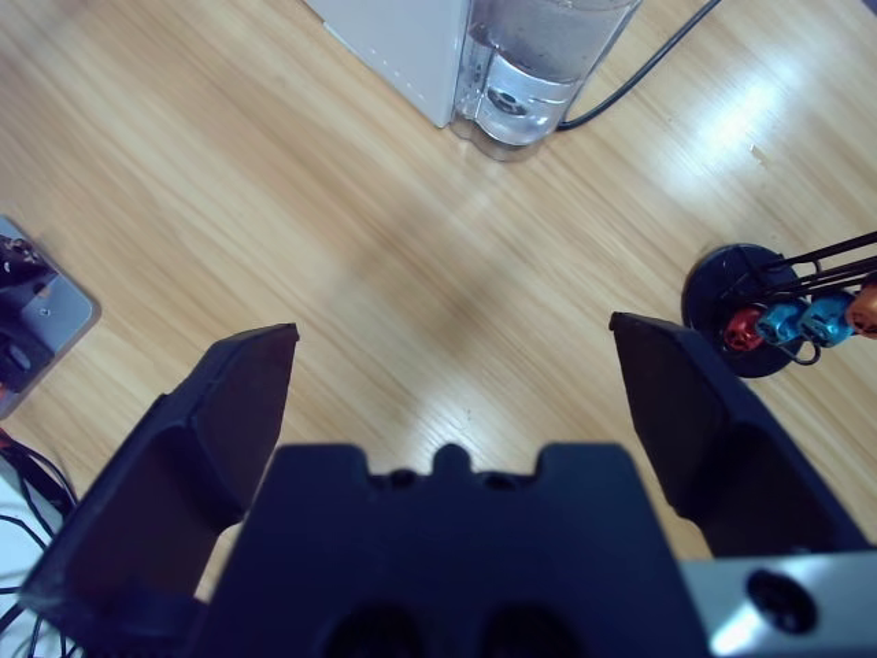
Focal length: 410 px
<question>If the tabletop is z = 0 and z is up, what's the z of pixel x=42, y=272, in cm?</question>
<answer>2 cm.</answer>
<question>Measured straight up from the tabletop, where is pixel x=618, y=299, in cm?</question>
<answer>0 cm.</answer>
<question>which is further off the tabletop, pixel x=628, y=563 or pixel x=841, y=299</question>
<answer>Pixel x=628, y=563.</answer>
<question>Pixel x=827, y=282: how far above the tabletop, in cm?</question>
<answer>10 cm.</answer>
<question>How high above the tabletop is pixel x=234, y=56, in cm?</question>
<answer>0 cm.</answer>
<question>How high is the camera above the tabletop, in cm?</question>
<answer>31 cm.</answer>
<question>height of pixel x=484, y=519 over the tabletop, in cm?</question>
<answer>26 cm.</answer>
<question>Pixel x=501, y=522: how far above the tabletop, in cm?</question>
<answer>26 cm.</answer>
